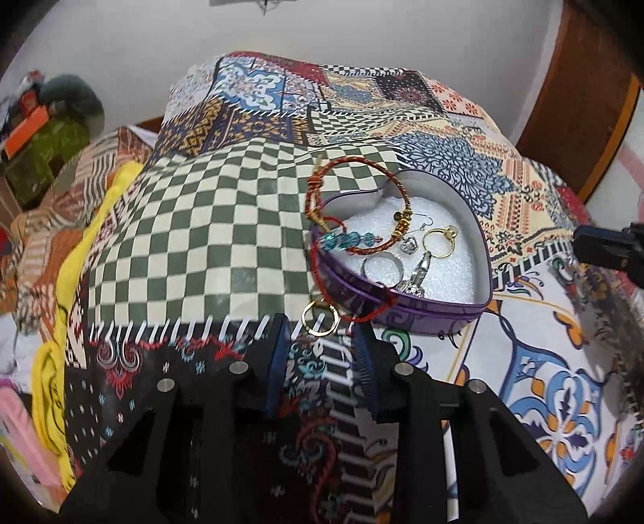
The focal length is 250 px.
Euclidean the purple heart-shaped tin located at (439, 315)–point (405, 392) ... 4.8 cm
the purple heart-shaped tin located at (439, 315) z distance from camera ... 10.2 cm
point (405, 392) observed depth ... 6.6 cm
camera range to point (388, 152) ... 19.5 cm
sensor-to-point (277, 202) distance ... 16.2 cm
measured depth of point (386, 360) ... 8.4 cm
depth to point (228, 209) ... 14.5 cm
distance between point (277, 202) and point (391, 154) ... 10.9 cm
